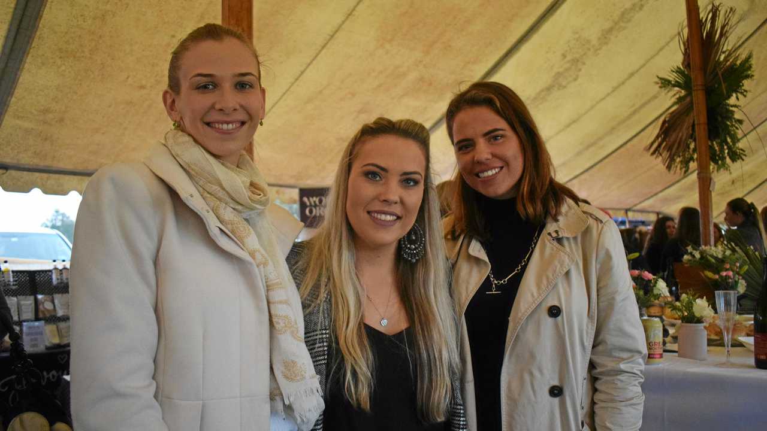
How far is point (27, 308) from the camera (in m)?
3.182
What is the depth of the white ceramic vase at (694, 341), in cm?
238.5
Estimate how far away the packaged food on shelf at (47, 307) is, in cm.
324.8
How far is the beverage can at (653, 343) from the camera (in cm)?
227.7
